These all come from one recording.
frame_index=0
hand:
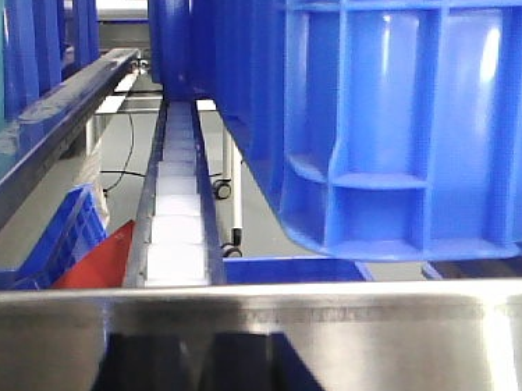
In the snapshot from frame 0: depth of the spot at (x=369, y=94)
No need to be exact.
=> About 22 cm.
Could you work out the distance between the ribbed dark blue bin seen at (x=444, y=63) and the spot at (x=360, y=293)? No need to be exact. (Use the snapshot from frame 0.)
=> About 8 cm.
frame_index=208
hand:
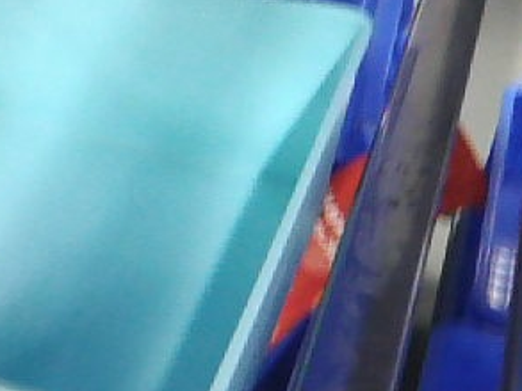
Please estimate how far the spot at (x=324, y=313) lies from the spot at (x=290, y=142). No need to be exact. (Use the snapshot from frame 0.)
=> About 9 cm.
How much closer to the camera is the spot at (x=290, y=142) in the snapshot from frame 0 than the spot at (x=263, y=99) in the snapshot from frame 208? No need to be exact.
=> 18 cm.
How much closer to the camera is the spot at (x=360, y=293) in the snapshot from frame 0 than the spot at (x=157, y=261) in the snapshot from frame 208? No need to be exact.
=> 22 cm.
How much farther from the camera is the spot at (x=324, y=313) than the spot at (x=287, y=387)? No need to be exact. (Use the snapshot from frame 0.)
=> About 9 cm.
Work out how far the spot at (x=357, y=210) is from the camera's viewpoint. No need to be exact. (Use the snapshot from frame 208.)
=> About 41 cm.
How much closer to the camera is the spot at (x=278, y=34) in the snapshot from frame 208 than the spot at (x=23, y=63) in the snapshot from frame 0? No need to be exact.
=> 8 cm.
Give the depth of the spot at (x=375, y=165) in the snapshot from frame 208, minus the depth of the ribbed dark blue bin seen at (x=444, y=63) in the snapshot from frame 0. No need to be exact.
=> 22 cm.
